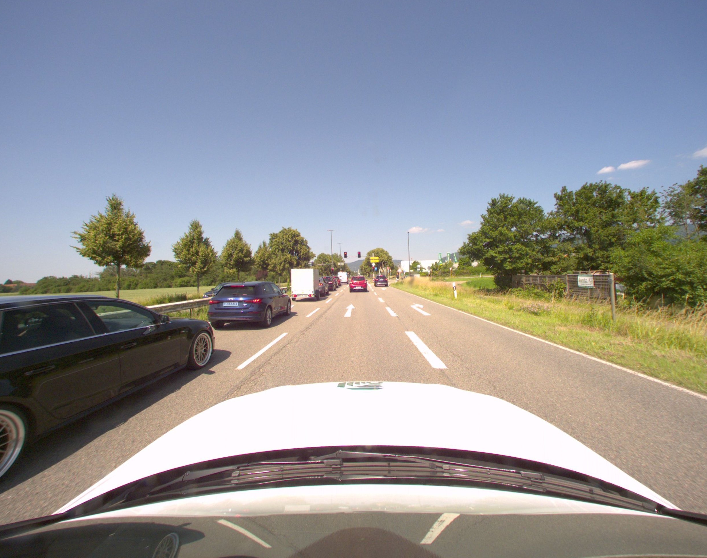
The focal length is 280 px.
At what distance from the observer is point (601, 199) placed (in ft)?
85.0

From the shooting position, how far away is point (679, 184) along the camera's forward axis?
25.6m

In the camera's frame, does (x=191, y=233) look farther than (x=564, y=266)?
Yes

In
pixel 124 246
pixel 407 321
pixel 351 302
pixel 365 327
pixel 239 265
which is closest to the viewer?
pixel 365 327

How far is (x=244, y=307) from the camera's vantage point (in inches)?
320

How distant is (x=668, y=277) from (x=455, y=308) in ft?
30.9

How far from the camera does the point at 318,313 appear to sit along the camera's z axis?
11767mm

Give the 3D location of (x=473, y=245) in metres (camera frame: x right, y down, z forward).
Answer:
(11.88, -3.28, 27.24)

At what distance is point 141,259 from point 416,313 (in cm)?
2524

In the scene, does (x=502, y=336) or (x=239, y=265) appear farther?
(x=239, y=265)

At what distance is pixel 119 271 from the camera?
24.8 meters

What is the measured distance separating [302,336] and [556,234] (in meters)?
28.7

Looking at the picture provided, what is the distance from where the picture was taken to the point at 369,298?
1945cm

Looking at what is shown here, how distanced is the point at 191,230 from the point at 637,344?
4134 centimetres

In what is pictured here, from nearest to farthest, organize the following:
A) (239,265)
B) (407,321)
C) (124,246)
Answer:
(407,321)
(124,246)
(239,265)

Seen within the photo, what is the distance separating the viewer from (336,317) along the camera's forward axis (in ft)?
34.1

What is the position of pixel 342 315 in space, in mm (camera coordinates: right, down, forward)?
(-413, 1417, 10860)

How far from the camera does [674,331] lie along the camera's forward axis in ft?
19.3

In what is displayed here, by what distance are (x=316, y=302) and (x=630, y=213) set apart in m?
28.8

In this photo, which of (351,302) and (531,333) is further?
(351,302)

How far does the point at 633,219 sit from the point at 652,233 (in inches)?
251

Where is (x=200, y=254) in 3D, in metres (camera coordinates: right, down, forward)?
(-19.08, -2.98, 35.05)

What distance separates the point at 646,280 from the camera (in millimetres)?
13371
